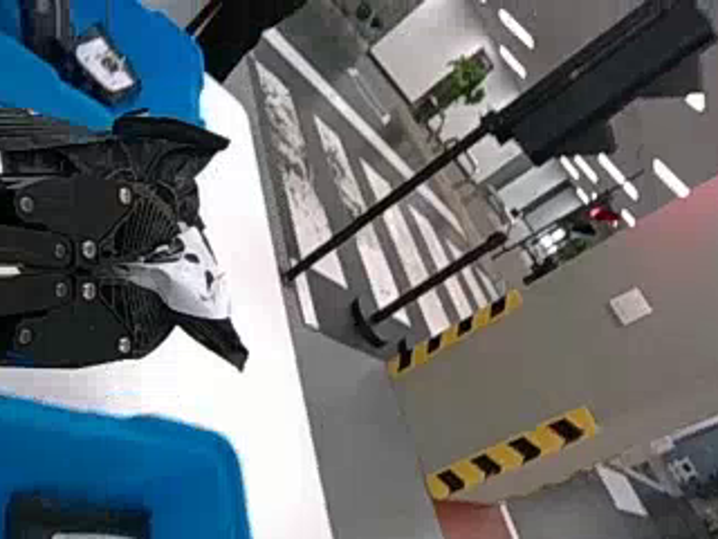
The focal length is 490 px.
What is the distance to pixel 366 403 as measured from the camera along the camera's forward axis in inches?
88.09

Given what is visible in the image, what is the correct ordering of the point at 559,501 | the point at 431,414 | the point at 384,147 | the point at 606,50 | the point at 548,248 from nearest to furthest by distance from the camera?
the point at 606,50, the point at 431,414, the point at 559,501, the point at 384,147, the point at 548,248

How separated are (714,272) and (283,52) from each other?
4396 millimetres

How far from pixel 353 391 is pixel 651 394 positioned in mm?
1175

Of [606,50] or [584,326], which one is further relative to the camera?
[584,326]

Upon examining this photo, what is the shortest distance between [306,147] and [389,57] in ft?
14.953

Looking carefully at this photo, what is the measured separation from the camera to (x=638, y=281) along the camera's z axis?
204.7 cm

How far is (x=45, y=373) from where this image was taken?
0.326 meters

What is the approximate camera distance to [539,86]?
6.144 ft

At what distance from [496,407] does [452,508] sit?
1.853 ft

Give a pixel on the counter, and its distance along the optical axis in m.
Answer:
(263, 448), 0.463 m

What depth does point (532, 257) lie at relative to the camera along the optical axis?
735.2 centimetres

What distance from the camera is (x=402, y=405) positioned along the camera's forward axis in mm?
2465

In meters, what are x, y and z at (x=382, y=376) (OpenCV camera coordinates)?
(0.118, 0.553, 2.537)

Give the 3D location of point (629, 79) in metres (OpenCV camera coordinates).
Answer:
(0.960, -0.676, 1.764)

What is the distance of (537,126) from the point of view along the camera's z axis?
6.197ft

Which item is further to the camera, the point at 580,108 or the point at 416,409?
the point at 416,409

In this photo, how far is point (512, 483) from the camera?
7.645 feet
